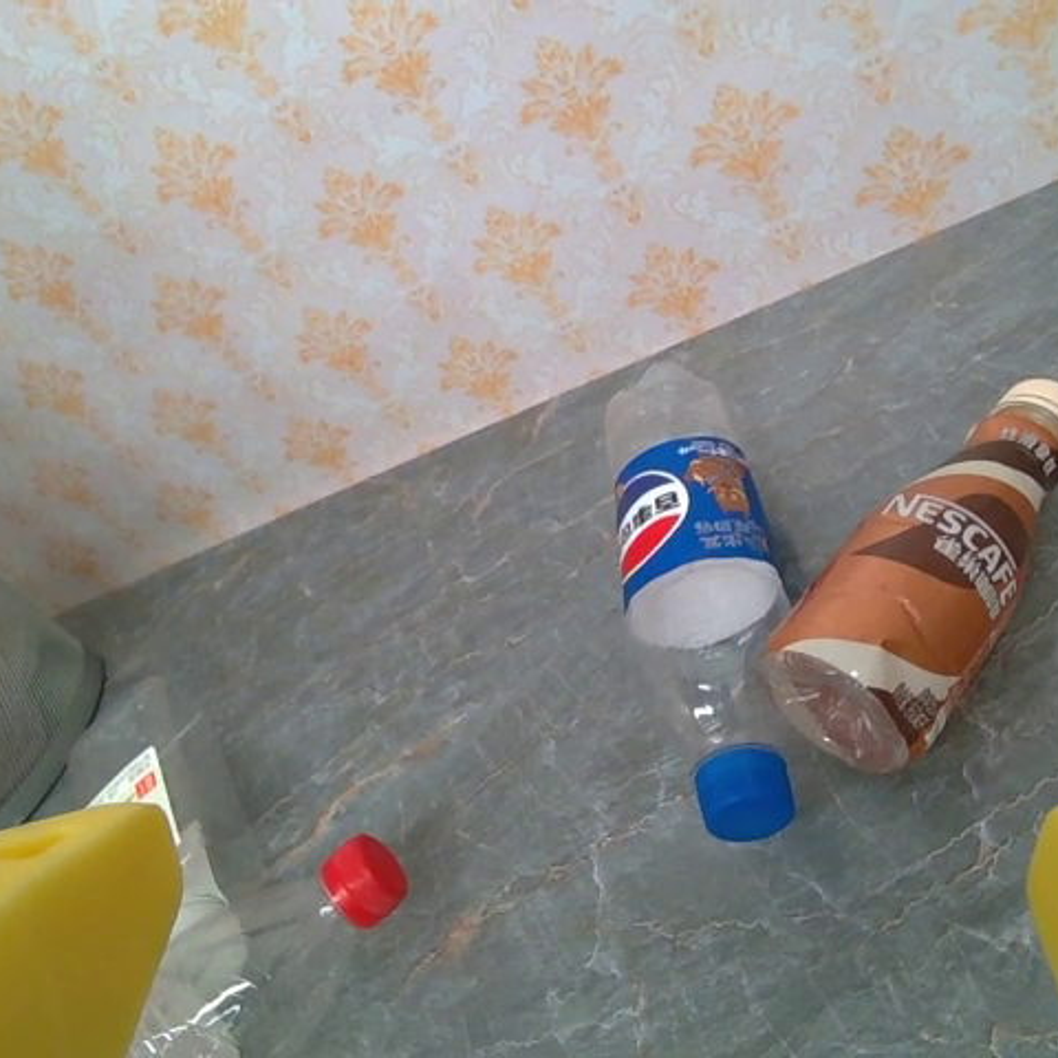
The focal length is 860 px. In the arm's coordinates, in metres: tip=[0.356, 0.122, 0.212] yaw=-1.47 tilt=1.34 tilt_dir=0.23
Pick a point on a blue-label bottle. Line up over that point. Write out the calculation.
Blue-label bottle: pixel (686, 530)
Going straight down, the gripper lands: below the picture
Error right in the picture: about -0.040 m
Error up in the picture: about 0.204 m
Picture right, in the arm's axes = (cos(yaw), sin(yaw)) = (cos(-1.47), sin(-1.47)) = (0.101, -0.995)
Picture up, in the arm's axes = (-sin(yaw), cos(yaw)) = (0.995, 0.101)
Move = error right * picture right + error up * picture up = -0.040 * (0.101, -0.995) + 0.204 * (0.995, 0.101) = (0.199, 0.060) m
New position = tip + move = (0.356, 0.122) + (0.199, 0.060) = (0.555, 0.182) m
Distance to move = sqrt(0.199^2 + 0.060^2) = 0.208 m
Already lined up (within 0.02 m)? 0.208 >= 0.02, so no
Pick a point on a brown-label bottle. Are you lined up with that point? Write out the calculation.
Brown-label bottle: pixel (924, 607)
Going straight down, the gripper lands: below the picture
Error right in the picture: about 0.033 m
Error up in the picture: about 0.130 m
Picture right, in the arm's axes = (cos(yaw), sin(yaw)) = (cos(-1.47), sin(-1.47)) = (0.101, -0.995)
Picture up, in the arm's axes = (-sin(yaw), cos(yaw)) = (0.995, 0.101)
Move = error right * picture right + error up * picture up = 0.033 * (0.101, -0.995) + 0.130 * (0.995, 0.101) = (0.133, -0.020) m
New position = tip + move = (0.356, 0.122) + (0.133, -0.020) = (0.489, 0.102) m
Distance to move = sqrt(0.133^2 + (-0.020)^2) = 0.134 m
Lined up (within 0.02 m)? 0.134 >= 0.02, so no
